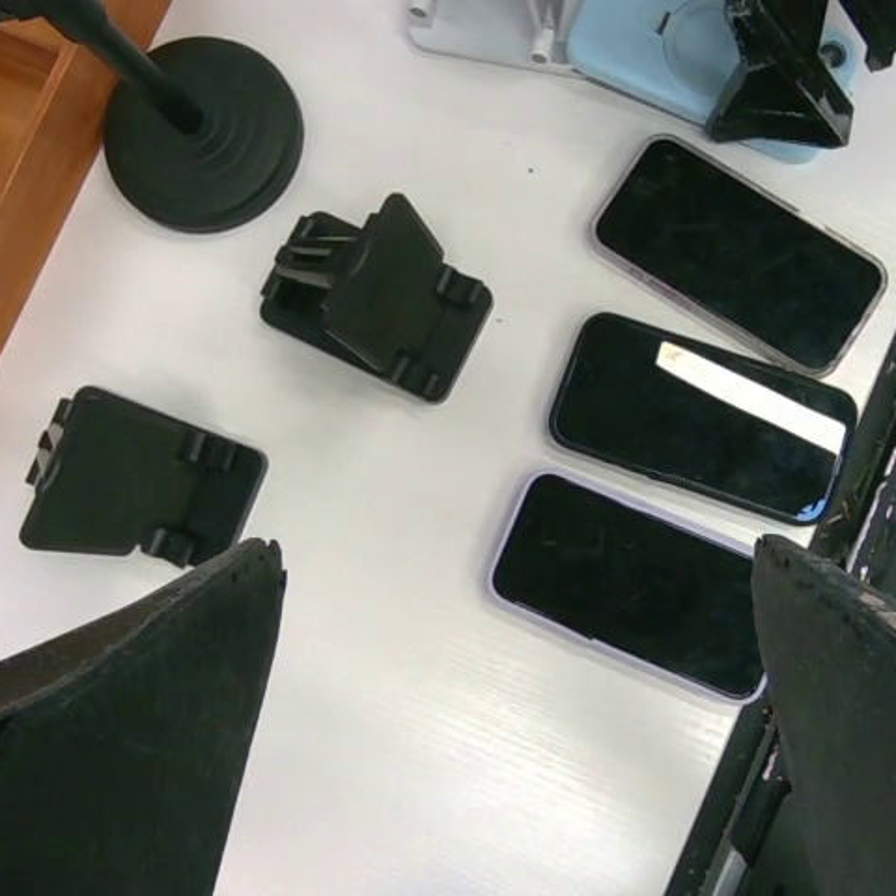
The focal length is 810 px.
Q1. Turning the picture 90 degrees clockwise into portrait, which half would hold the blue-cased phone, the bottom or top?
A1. Bottom.

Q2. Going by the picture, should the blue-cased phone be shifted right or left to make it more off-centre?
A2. Right.

